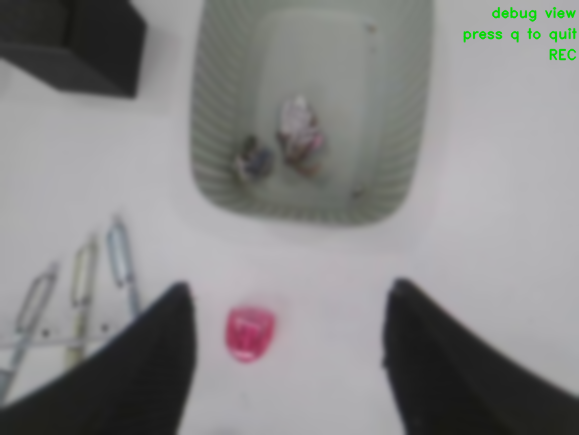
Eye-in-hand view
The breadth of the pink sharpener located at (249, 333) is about 3.9 centimetres.
